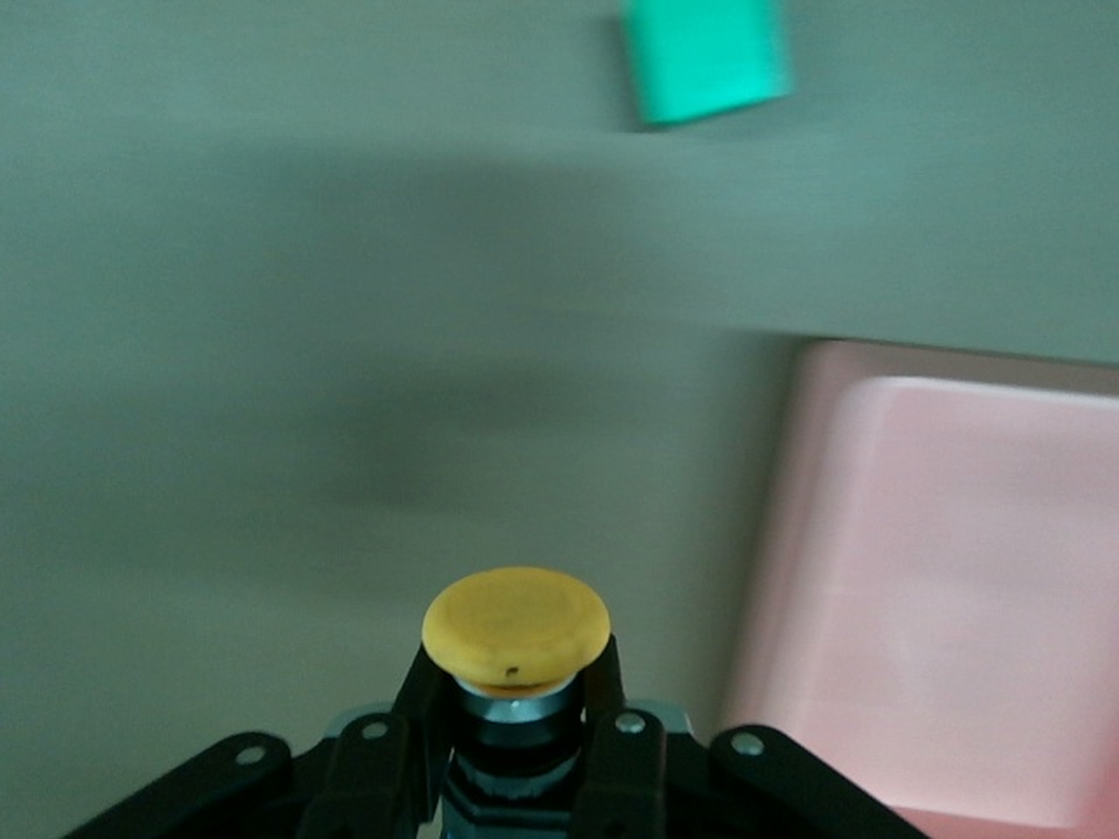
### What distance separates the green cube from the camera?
25.9 centimetres.

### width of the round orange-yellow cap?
4.0 centimetres.

